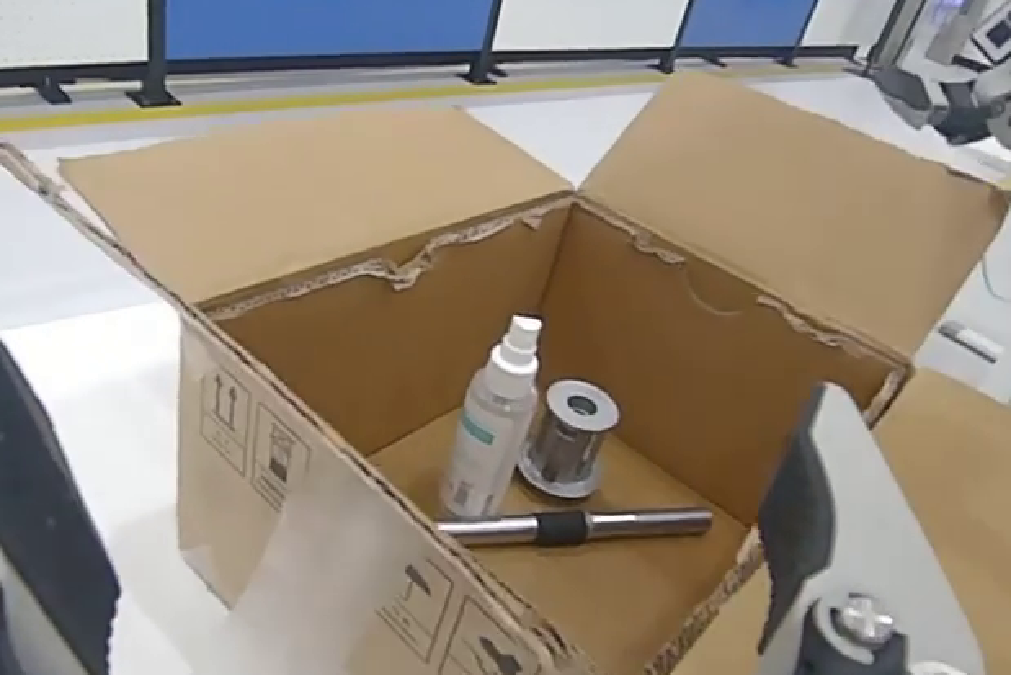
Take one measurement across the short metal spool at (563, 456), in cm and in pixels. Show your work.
Actual size ≈ 7.7 cm
Edges: (551, 497), (587, 382)
Apparent size = √((587 - 551)² + (497 - 382)²) = 121 px
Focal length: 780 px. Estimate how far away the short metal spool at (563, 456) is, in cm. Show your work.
Depth = focal length × actual size / apparent size = 780 × 7.7 / 121 = 49.6 cm
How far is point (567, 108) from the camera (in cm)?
338.2
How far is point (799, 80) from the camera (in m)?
4.687
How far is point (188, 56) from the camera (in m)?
2.615
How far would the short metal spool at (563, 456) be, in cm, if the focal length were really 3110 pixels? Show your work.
Depth = focal length × actual size / apparent size = 3110 × 7.7 / 121 = 197.9 cm
